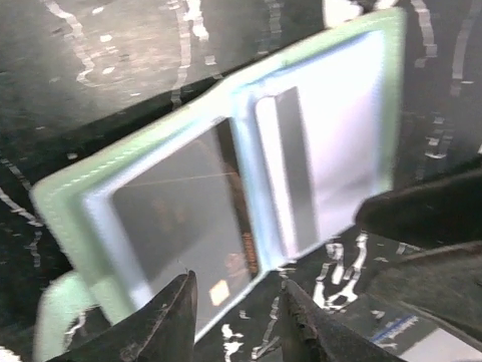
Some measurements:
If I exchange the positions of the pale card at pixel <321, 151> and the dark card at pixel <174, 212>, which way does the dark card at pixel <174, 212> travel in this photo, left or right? right
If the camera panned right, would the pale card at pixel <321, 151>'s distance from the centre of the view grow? no
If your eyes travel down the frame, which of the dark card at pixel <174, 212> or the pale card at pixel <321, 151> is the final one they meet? the dark card
